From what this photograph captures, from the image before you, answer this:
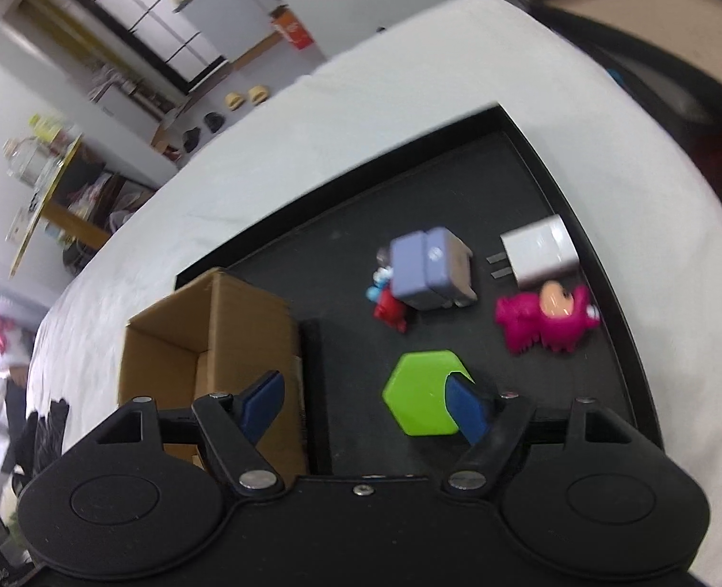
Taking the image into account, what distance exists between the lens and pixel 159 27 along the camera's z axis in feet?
6.66

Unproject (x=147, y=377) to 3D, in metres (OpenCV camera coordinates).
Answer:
(-0.211, 0.083, 0.299)

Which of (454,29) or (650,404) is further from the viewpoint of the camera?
(454,29)

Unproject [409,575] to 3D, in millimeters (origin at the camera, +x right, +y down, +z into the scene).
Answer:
(6, 38, 36)

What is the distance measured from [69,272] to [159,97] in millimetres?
2053

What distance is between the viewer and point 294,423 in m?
0.24

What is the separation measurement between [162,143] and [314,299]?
7.592 feet

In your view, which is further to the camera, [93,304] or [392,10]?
[392,10]

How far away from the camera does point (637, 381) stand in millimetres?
154

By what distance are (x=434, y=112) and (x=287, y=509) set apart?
38.4 cm

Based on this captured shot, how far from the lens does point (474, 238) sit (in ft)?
0.86

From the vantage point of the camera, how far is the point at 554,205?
0.755ft

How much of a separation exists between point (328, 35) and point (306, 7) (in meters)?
0.17

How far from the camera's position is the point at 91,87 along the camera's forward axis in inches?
75.34

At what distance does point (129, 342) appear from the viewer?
0.961 ft

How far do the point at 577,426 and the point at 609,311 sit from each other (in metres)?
0.15

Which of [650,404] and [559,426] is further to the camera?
[650,404]

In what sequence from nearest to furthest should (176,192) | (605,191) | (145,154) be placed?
(605,191), (176,192), (145,154)

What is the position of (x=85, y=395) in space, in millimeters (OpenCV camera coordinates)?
(-570, 210, 548)

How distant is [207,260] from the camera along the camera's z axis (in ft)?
1.28

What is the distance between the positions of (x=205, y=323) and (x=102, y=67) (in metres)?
3.41

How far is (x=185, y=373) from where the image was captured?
1.116 ft

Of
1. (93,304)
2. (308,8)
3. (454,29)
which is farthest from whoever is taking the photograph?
(308,8)
